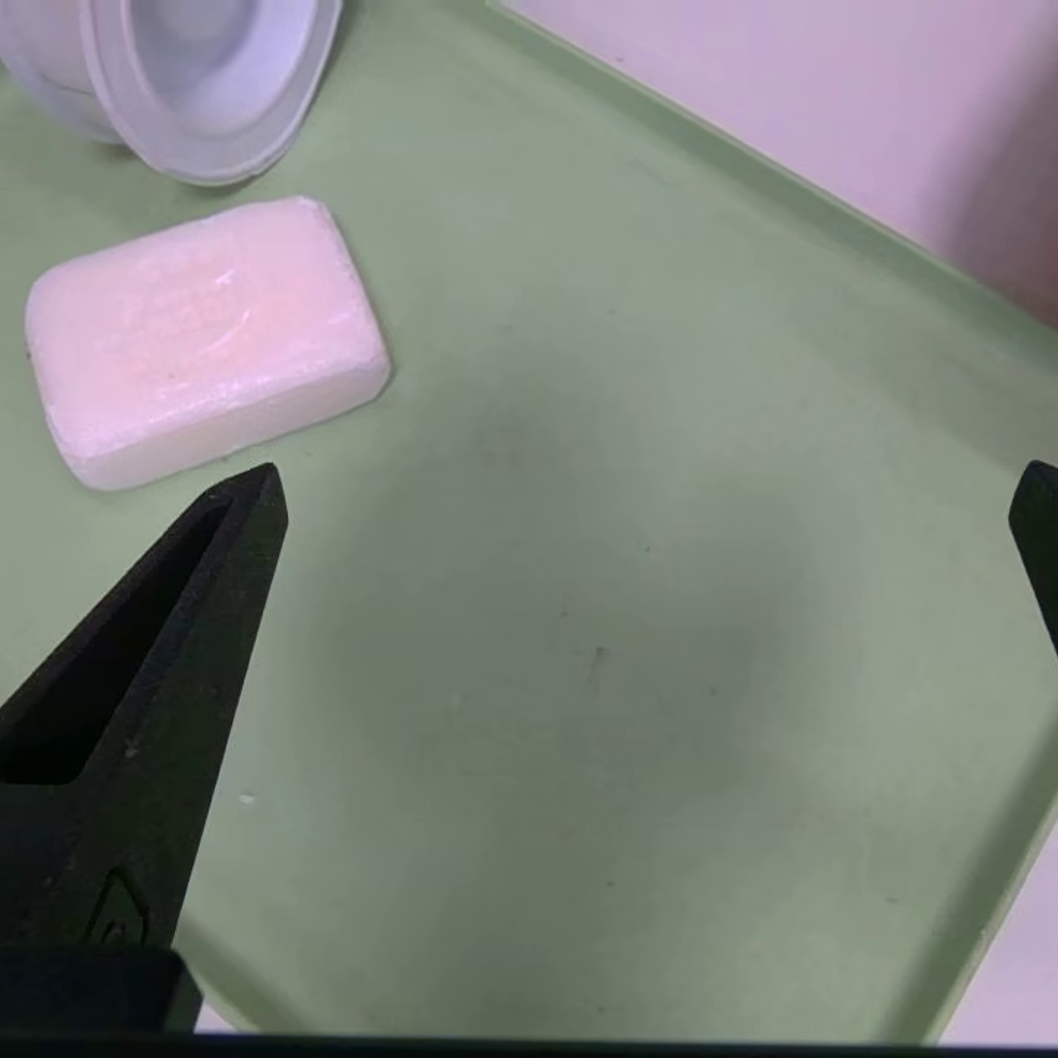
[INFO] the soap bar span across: 0.09 metres
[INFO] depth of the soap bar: 0.24 metres
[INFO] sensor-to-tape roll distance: 0.26 metres
